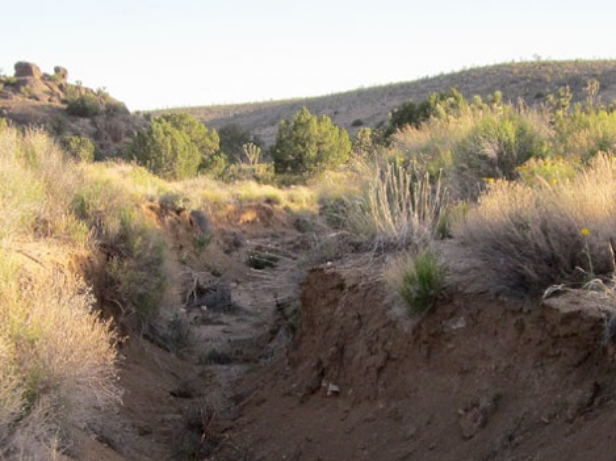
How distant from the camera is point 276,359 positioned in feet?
39.7

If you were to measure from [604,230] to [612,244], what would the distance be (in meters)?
0.15

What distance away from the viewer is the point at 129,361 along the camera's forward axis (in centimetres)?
1192

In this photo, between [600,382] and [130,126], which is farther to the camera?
[130,126]

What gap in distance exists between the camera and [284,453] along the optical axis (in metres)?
9.47

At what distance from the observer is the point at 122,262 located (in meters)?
13.3

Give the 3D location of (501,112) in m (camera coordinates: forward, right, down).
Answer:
(15.68, 3.31, -2.02)

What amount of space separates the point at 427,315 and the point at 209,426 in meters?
2.88

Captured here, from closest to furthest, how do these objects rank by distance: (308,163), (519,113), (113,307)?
(113,307) → (519,113) → (308,163)

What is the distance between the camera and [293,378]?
1109cm

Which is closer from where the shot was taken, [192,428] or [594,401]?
[594,401]

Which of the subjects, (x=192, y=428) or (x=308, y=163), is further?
(x=308, y=163)

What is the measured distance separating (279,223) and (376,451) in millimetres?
18138

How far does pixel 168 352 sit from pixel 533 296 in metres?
6.79

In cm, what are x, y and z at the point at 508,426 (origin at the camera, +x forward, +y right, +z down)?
(749, 167, 163)

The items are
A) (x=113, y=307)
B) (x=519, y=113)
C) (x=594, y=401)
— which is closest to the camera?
(x=594, y=401)

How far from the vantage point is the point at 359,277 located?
35.3 feet

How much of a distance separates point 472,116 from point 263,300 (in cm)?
533

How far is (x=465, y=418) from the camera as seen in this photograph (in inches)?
313

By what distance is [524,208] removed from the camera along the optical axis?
339 inches

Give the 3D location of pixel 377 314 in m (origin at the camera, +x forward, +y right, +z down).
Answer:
(10.07, 0.77, 0.93)

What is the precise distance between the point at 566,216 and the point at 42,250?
6401 millimetres

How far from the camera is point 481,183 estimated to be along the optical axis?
42.3ft
